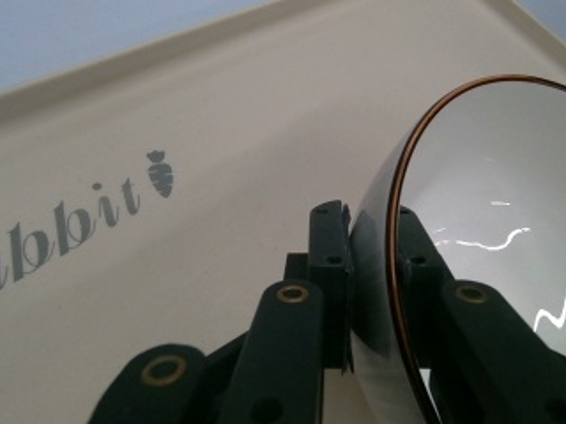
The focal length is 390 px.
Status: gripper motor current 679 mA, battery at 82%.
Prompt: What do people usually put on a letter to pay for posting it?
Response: A postage stamp

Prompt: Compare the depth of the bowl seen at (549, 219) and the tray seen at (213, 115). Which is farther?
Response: The tray

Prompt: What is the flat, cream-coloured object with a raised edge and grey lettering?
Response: A tray

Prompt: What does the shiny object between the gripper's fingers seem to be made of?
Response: Glazed ceramic

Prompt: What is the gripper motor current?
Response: 679 mA

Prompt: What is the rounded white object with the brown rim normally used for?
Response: It is normally used for holding food, such as soup or cereal.

